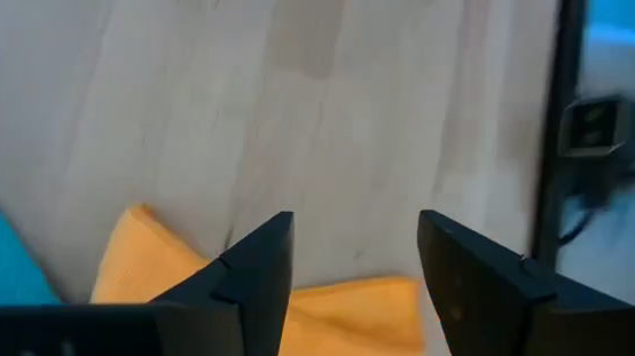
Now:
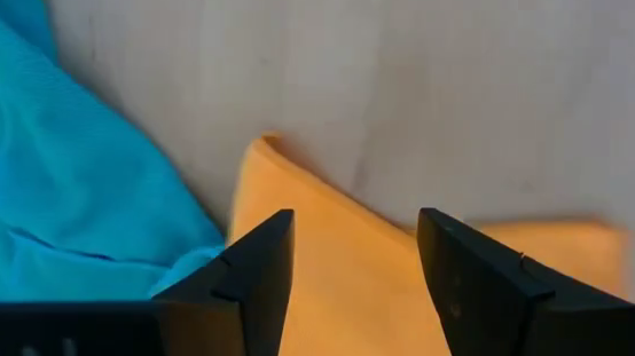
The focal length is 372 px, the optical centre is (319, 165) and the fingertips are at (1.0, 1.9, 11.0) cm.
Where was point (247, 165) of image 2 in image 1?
[120, 230]
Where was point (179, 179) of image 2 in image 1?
[27, 252]
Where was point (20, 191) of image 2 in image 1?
out of view
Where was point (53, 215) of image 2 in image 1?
out of view
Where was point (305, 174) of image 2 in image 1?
[177, 240]
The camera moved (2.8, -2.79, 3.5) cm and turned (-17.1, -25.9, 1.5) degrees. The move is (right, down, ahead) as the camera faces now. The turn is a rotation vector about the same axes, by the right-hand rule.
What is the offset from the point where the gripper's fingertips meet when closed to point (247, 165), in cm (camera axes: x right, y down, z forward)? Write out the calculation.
Same point in image 1: (120, 230)
Lens distortion: small
With the camera's turn undone = (120, 230) rotated by (17.1, 25.9, -1.5) degrees = (306, 118)
Disparity in x = 306 - 247 = 59 px
Pixels from centre = 306 - 319 = -13 px
Depth = (focal length * move right - pixels from centre * move ahead) / disparity = (372 * 2.8 - (-13) * 3.5) / 59 = (1041.6 - (-45.5)) / 59 = 1087.1 / 59 = 18.4 cm
Right of the camera = (x - centre x) * depth / focal length = (247 - 319) * 18.4 / 372 = -3.6 cm
Down from the camera = (y - centre y) * depth / focal length = (165 - 165) * 18.4 / 372 = 0.0 cm
From the fingertips = (right, down, depth) - fingertips = (-3.6, 0.0, 18.4) - (1.0, 1.9, 11.0) = (-4.6, -1.9, 7.4) cm
If I closed now, would that point be between the fingertips? no
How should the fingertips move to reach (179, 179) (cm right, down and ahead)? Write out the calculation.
Same point in image 1: (27, 252)
Lens distortion: small
With the camera's turn undone = (27, 252) rotated by (17.1, 25.9, -1.5) degrees = (243, 136)
Disparity in x = 243 - 179 = 64 px
Pixels from centre = 243 - 319 = -76 px
Depth = (focal length * move right - pixels from centre * move ahead) / disparity = (372 * 2.8 - (-76) * 3.5) / 64 = (1041.6 - (-266)) / 64 = 1307.6 / 64 = 20.4 cm
Right of the camera = (x - centre x) * depth / focal length = (179 - 319) * 20.4 / 372 = -7.7 cm
Down from the camera = (y - centre y) * depth / focal length = (179 - 165) * 20.4 / 372 = 0.8 cm
From the fingertips = (right, down, depth) - fingertips = (-7.7, 0.8, 20.4) - (1.0, 1.9, 11.0) = (-8.7, -1.1, 9.4) cm
If I closed now, would that point be between the fingertips? no
